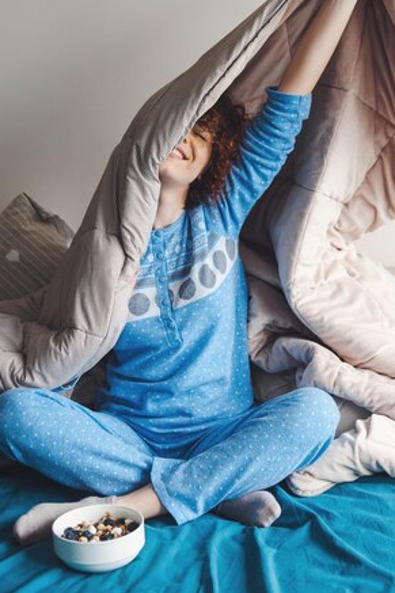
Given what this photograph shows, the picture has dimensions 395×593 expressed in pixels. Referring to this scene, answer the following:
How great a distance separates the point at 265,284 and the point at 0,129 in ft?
2.83

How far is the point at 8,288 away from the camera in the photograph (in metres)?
1.83

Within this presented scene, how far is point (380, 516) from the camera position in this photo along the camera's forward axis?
4.33ft

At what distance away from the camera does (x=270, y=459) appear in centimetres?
137

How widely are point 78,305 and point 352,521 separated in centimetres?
61

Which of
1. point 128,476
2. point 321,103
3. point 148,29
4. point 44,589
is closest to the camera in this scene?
point 44,589

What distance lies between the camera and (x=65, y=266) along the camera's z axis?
1.59 metres

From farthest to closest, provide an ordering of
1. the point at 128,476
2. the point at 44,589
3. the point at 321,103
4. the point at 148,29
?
1. the point at 148,29
2. the point at 321,103
3. the point at 128,476
4. the point at 44,589

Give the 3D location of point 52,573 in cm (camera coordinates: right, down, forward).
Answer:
(-20, 39, 115)

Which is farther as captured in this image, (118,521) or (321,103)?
(321,103)

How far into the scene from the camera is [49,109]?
209 cm

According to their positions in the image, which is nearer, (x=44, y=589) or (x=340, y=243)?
(x=44, y=589)

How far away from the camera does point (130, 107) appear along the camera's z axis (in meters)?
2.05

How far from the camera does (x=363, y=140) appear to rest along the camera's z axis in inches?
65.8

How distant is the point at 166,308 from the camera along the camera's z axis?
1.58 m

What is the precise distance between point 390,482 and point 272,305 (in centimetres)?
45

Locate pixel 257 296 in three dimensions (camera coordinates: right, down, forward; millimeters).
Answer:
(126, 0, 1731)

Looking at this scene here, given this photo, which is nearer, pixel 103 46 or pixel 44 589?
pixel 44 589

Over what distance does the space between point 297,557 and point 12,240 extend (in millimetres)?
1032

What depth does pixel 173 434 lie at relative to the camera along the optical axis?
5.10 ft

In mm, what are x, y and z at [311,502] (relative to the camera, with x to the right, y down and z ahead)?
(195, 352, 1402)

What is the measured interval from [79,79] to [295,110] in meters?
0.76
